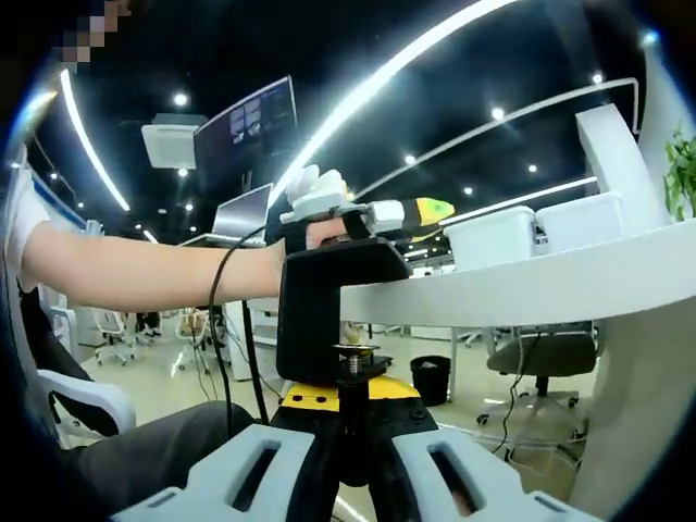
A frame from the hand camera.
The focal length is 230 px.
Give the depth of point column 232, row 94 relative to the camera. Use a full sentence.
Answer:
In camera coordinates, point column 232, row 94 has a depth of 1.75 metres.
Camera-to-point column 497, row 122 range? Use a full sentence.
Answer:
Point column 497, row 122 sits 2.19 metres from the camera.
the depth at point column 293, row 376? Use a full sentence.
Answer:
The camera sees point column 293, row 376 at a depth of 0.09 metres.
Let me know the depth of point column 313, row 65. Use a full sentence.
Answer:
Point column 313, row 65 is at a depth of 1.72 metres.
Of point column 204, row 112 and point column 472, row 109, which has the smaller depth? Use a full sentence.
Answer:
Measured from the camera, the closer of point column 204, row 112 and point column 472, row 109 is point column 204, row 112.
Point column 232, row 94 to point column 313, row 65, how far? Use a full sentence.
Answer:
The estimated distance from point column 313, row 65 to point column 232, row 94 is 0.95 metres.
Tell me the distance from the camera to point column 404, row 85. Use a full sentence.
Answer:
From where the picture was taken, point column 404, row 85 is about 2.02 metres away.
